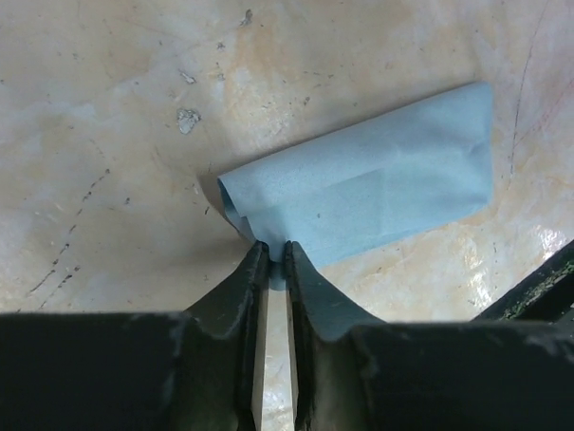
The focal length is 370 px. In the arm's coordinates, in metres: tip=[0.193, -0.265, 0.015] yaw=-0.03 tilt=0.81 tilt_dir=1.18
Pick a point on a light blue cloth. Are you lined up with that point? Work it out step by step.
Light blue cloth: pixel (387, 178)
Going straight down, the gripper lands at: (272, 248)
Error right in the picture ≈ 0.052 m
Error up in the picture ≈ 0.028 m
Picture right, in the arm's axes = (cos(yaw), sin(yaw)) = (cos(-0.03), sin(-0.03)) = (1.000, -0.030)
Picture up, in the arm's axes = (-sin(yaw), cos(yaw)) = (0.030, 1.000)
Move = error right × picture right + error up × picture up = 0.052 × (1.000, -0.030) + 0.028 × (0.030, 1.000) = (0.053, 0.026) m
New position = tip + move = (0.193, -0.265) + (0.053, 0.026) = (0.246, -0.239) m
Length of the move = √(0.053² + 0.026²) = 0.059 m
Lined up (within 0.02 m)? 0.059 ≥ 0.02, so no
